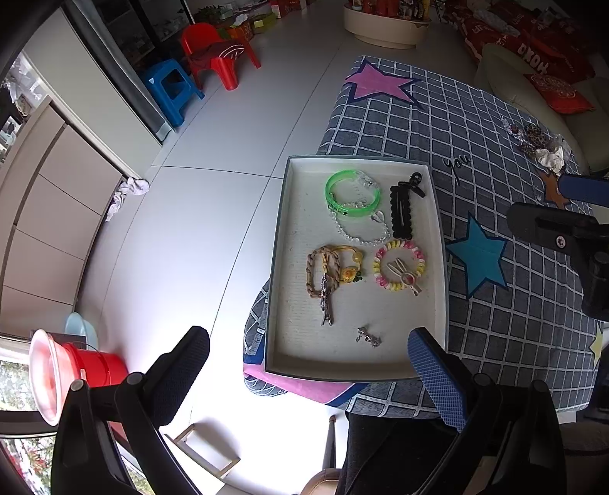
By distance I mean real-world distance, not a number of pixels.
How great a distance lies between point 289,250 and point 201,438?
0.993 m

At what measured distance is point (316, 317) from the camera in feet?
0.911

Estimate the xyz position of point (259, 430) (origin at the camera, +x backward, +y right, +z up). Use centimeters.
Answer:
(-70.6, -17.7, -70.3)

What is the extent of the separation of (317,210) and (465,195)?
24.3cm

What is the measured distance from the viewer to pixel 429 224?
0.978ft

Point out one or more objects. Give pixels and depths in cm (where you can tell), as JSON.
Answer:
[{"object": "black hair clip", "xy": [402, 210], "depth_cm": 30.5}, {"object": "shallow white tray", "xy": [294, 212], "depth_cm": 33.0}, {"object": "pink-yellow coil band", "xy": [400, 266]}, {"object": "green bangle", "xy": [353, 198]}, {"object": "red bucket", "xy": [93, 367]}, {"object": "clear bead chain", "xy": [360, 232]}]

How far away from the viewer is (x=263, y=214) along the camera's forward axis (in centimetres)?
98.5

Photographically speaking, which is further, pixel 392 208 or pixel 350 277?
pixel 392 208

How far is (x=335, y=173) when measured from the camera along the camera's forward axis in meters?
0.345

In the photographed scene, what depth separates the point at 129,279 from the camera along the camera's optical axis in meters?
0.965

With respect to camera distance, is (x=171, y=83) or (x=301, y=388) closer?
(x=301, y=388)

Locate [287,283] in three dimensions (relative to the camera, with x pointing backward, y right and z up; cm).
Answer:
(-29.7, -2.2, -4.6)

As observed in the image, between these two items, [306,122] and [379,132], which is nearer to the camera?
[379,132]

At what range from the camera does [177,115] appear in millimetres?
1234

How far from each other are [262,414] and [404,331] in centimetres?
76.3

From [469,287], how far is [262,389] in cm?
33.4

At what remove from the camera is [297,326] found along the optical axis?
277 mm

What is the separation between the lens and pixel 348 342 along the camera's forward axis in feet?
0.862
